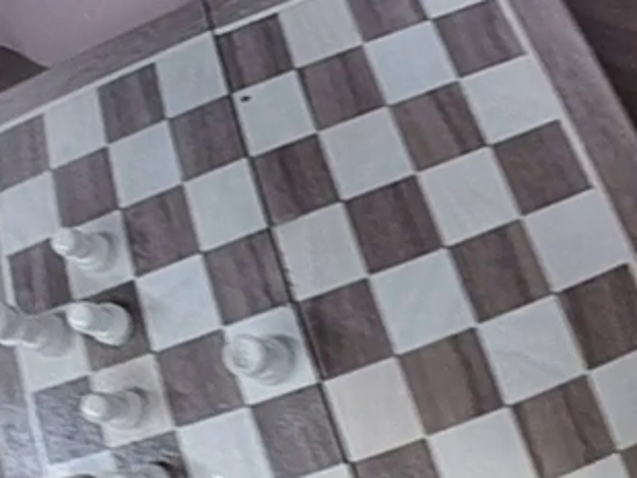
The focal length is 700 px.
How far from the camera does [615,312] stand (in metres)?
0.232

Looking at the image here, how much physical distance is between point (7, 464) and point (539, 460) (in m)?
0.208

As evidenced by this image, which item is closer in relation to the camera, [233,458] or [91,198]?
[233,458]

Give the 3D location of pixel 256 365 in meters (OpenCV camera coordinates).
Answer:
(-0.023, 0.046, 0.252)

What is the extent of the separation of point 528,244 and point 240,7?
6.31 inches

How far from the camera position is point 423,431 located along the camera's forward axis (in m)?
0.235

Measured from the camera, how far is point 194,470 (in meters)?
0.248

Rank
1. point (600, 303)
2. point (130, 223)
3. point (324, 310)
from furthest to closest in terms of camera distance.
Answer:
1. point (130, 223)
2. point (324, 310)
3. point (600, 303)

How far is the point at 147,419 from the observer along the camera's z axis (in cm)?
25.7

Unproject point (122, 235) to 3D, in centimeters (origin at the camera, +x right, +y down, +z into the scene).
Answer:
(-8.0, 0.0, 27.8)

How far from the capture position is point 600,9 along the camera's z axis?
0.288 m

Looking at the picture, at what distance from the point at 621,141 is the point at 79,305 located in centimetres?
21.9

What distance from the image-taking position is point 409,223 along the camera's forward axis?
10.04 inches

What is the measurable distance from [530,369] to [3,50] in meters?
0.313

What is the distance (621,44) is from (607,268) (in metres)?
0.112

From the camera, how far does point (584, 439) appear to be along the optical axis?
22.2 centimetres

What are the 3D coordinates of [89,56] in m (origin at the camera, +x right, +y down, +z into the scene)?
(-0.108, -0.082, 0.307)

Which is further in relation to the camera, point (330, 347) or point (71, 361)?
point (71, 361)

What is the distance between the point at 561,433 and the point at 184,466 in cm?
13.5

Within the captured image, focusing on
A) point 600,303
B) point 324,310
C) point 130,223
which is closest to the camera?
point 600,303

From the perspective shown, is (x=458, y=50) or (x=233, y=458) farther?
(x=458, y=50)

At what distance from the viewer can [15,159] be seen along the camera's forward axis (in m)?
0.301

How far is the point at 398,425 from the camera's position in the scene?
0.237 meters
